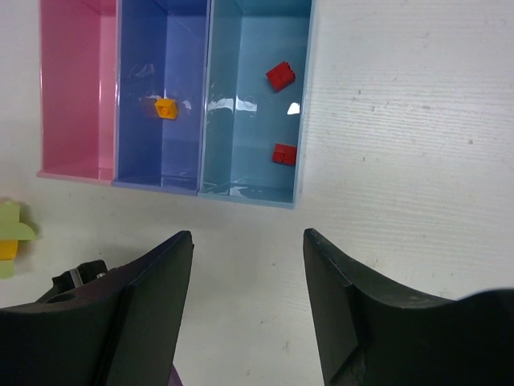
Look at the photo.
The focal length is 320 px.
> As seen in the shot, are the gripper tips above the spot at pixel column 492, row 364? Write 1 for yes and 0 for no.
1
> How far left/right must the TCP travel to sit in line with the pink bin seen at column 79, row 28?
16.1 cm to the left
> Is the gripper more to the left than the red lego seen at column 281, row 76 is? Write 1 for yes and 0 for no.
1
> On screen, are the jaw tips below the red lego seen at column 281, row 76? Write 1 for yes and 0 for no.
1
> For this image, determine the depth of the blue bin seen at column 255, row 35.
roughly 28.7 cm
